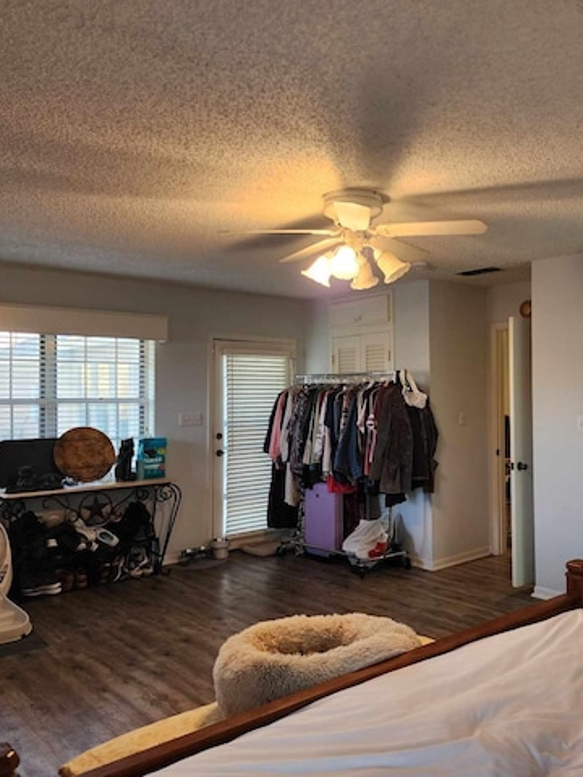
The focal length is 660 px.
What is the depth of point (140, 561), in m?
5.238
